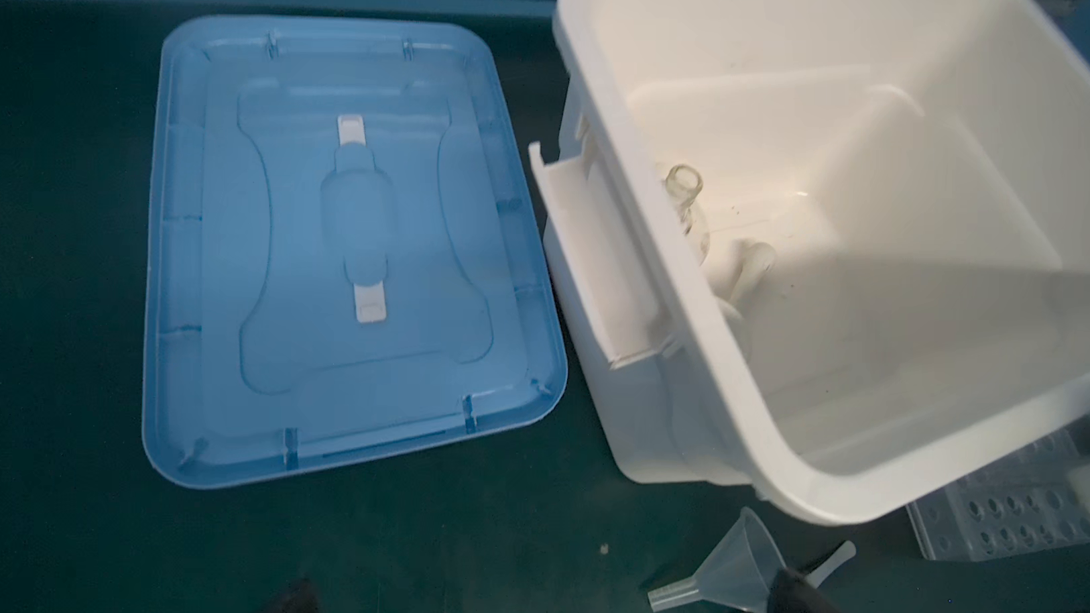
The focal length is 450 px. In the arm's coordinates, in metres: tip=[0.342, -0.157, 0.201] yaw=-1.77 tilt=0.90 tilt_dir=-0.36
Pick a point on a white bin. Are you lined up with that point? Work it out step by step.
White bin: pixel (894, 123)
Going straight down, the gripper lands at: (474, 547)
Gap right in the image ≈ 0.301 m
Gap up in the image ≈ 0.274 m
Image right, in the arm's axes = (cos(yaw), sin(yaw)) = (cos(-1.77), sin(-1.77)) = (-0.198, -0.980)
Image up, in the arm's axes = (-sin(yaw), cos(yaw)) = (0.980, -0.198)
Move = gap right × image right + gap up × image up = 0.301 × (-0.198, -0.980) + 0.274 × (0.980, -0.198) = (0.209, -0.349) m
Goal = tip + move = (0.342, -0.157) + (0.209, -0.349) = (0.551, -0.506) m
Distance to move = √(0.209² + (-0.349)²) = 0.407 m
Lined up (within 0.02 m)? 0.407 ≥ 0.02, so no
